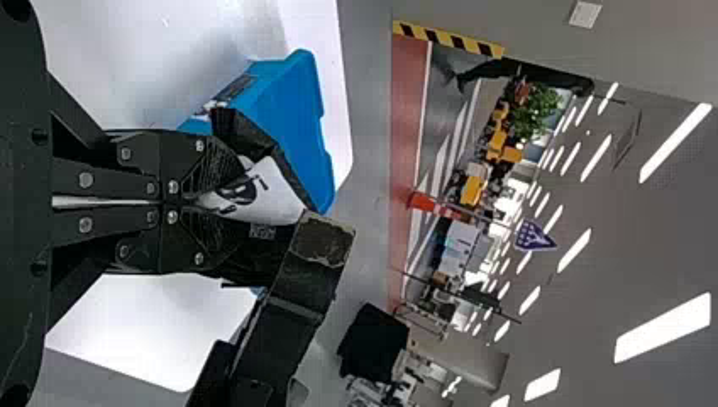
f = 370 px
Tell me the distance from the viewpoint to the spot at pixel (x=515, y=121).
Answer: 10347 millimetres
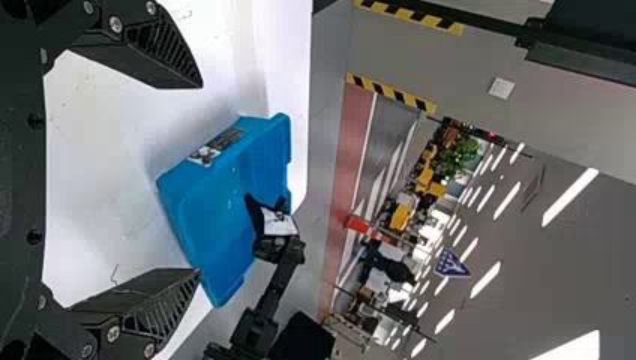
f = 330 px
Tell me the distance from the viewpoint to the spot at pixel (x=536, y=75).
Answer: 1995 millimetres
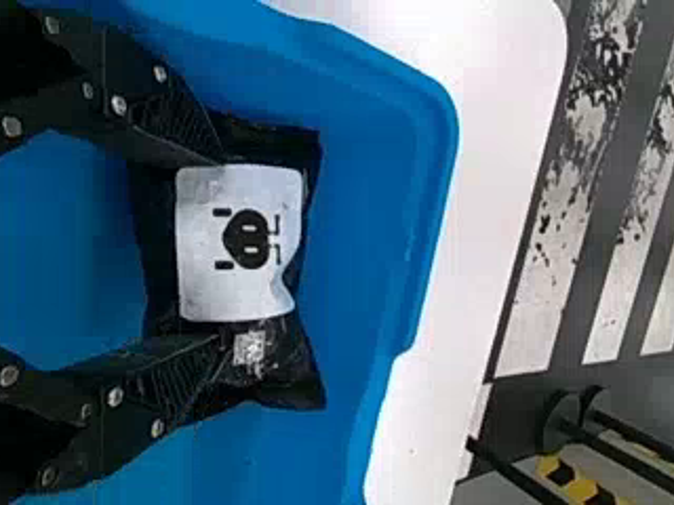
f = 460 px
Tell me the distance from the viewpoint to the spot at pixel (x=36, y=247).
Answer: 190 millimetres
